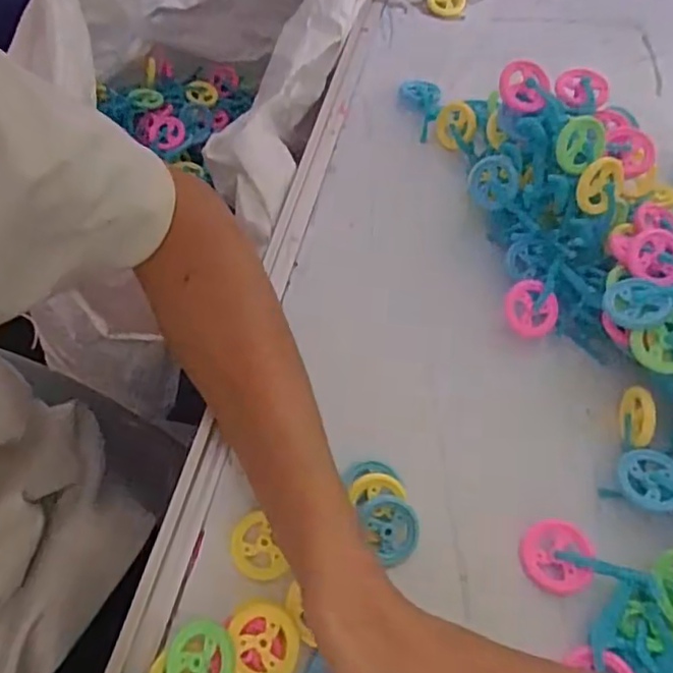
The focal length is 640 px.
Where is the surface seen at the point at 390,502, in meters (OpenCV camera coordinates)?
(0.024, 0.074, 0.302)

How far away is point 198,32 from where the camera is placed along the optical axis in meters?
0.591

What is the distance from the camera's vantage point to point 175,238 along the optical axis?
306mm

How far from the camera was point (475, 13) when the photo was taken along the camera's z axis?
521mm

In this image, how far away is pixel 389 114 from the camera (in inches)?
17.71

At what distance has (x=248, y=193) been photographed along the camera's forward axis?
0.402 m

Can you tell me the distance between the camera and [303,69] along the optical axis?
45.3cm

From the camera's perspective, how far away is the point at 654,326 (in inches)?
12.30

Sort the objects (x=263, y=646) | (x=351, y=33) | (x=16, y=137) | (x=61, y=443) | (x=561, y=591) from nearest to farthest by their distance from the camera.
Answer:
(x=16, y=137) → (x=263, y=646) → (x=561, y=591) → (x=61, y=443) → (x=351, y=33)

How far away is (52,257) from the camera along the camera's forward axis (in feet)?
0.921

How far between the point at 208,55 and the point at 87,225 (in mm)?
402

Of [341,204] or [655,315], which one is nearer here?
[655,315]

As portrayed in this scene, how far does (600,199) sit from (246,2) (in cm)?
39.7

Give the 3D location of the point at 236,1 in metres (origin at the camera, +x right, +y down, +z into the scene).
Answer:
(-0.093, -0.312, 0.570)

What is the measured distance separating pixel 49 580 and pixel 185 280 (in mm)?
198

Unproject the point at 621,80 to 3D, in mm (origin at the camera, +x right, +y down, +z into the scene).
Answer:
(214, -193, 484)

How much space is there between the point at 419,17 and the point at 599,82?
0.670ft

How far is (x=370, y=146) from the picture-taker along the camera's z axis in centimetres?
43.7

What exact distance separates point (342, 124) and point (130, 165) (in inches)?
7.38

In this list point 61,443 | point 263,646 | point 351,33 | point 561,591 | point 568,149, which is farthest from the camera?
point 351,33

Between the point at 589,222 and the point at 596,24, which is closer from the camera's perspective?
the point at 589,222

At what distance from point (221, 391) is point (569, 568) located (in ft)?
0.564

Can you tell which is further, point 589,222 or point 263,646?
point 589,222
